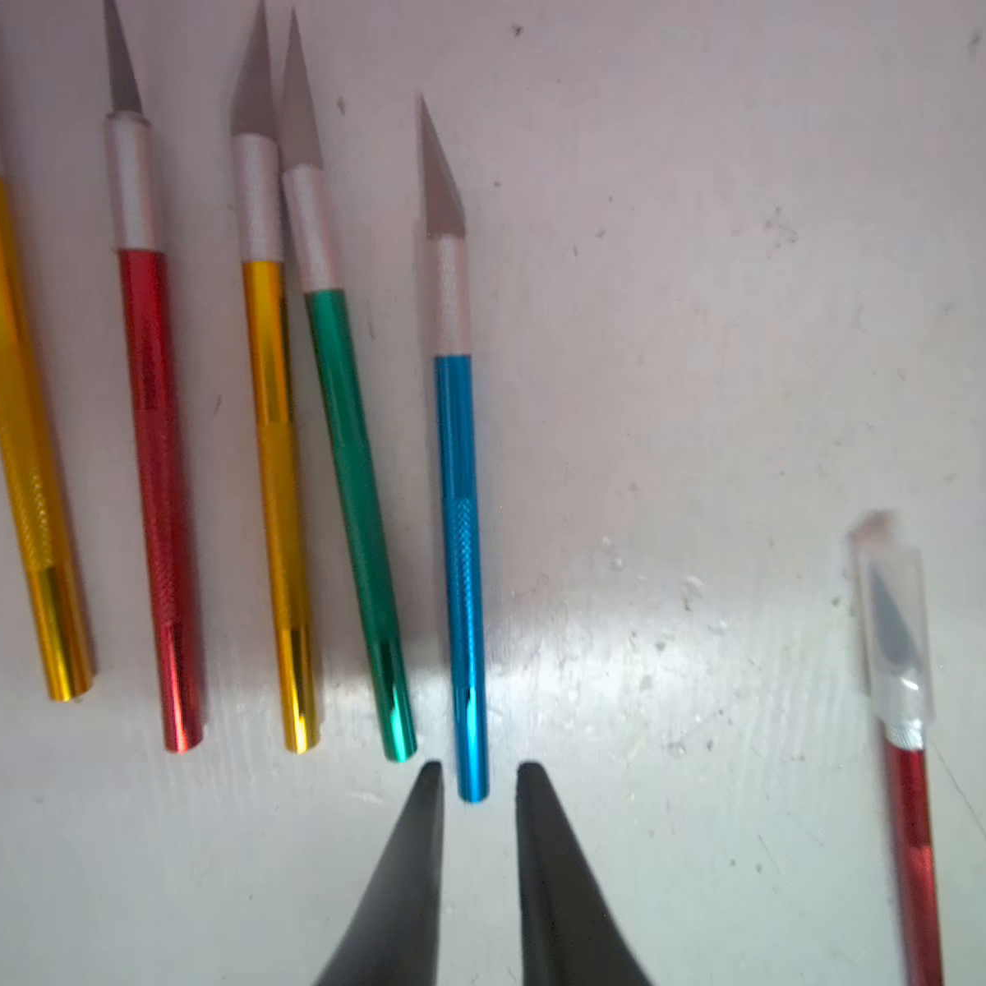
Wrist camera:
Query: A tight bounding box around the translucent whitish plastic cap at x=890, y=563 must grow to also include the metallic red handle at x=150, y=351. Which side edge has to be pushed outward, the left or right one?
Result: left
Query: After swapping the positions of the metallic red handle at x=150, y=351 and the translucent whitish plastic cap at x=890, y=563 in an editor, which side of the metallic red handle at x=150, y=351 is the translucent whitish plastic cap at x=890, y=563 on, right or left?
Result: left
